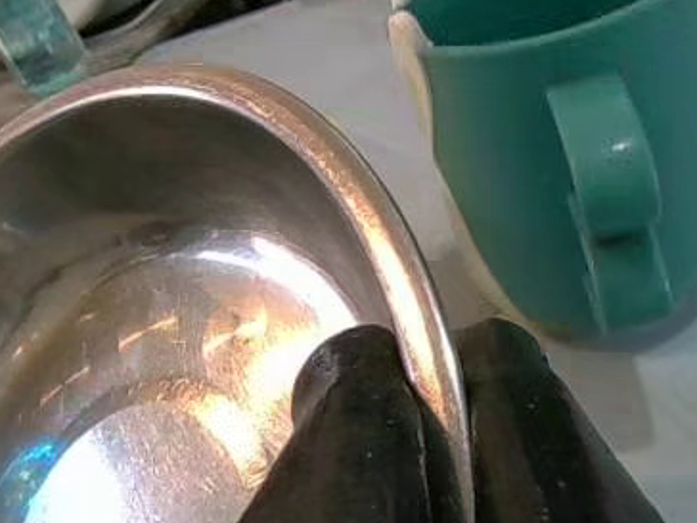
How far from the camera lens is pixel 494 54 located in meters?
0.154

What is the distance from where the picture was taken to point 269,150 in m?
0.115

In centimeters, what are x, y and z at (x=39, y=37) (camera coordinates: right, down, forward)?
(-25.4, -18.3, 66.1)

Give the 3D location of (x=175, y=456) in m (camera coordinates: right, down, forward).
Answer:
(-0.032, 0.036, 0.141)

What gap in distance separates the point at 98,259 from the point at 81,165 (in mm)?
24

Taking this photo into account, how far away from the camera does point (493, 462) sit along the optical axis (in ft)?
0.222

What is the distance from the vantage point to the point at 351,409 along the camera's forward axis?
0.073m

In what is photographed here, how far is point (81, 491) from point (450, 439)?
10.8 cm

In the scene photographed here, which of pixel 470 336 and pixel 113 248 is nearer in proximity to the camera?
pixel 470 336

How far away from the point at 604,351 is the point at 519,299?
0.086 feet

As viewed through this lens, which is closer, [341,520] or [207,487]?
[341,520]

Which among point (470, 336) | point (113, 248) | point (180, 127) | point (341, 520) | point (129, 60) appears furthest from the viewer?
point (129, 60)

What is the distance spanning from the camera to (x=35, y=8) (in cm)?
64.7

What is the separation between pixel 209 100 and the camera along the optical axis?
0.118 metres

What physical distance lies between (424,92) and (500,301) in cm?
7.2

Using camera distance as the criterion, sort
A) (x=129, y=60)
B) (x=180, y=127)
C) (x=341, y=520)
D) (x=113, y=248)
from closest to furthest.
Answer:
(x=341, y=520), (x=180, y=127), (x=113, y=248), (x=129, y=60)

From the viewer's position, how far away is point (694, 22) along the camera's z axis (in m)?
0.155

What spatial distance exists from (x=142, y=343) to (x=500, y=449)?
0.348ft

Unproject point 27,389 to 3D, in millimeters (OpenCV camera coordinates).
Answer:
(-71, 29, 174)

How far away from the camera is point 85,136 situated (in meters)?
0.144

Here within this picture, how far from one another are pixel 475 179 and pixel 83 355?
0.095 m

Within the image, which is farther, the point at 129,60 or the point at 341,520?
the point at 129,60

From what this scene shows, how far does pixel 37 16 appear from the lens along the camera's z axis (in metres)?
0.650
